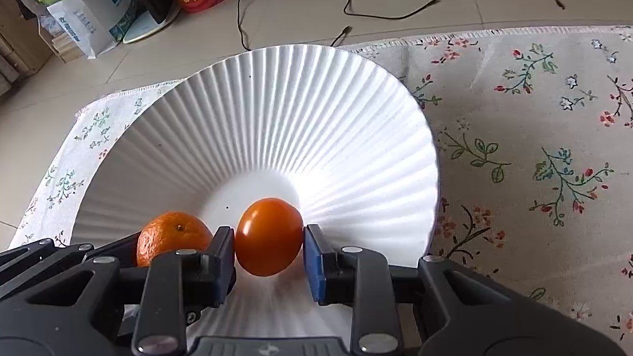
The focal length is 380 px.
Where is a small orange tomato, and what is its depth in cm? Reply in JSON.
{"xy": [269, 238], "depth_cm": 13.7}
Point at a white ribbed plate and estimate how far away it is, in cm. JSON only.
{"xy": [316, 127], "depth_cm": 20.5}
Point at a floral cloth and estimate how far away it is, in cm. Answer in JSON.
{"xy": [550, 125], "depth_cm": 16.2}
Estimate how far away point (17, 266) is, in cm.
14.7
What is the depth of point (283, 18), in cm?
97.9
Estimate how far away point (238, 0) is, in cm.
115.0
